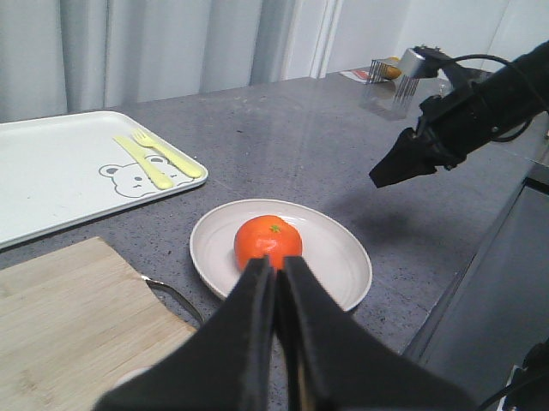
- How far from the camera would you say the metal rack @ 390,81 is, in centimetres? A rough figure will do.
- 139 centimetres
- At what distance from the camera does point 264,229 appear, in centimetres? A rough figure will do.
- 43 centimetres
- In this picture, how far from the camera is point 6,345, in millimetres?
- 311 millimetres
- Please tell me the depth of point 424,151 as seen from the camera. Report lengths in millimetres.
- 427 millimetres
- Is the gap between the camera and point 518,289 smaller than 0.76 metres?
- no
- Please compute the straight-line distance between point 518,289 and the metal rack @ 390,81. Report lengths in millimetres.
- 725 millimetres
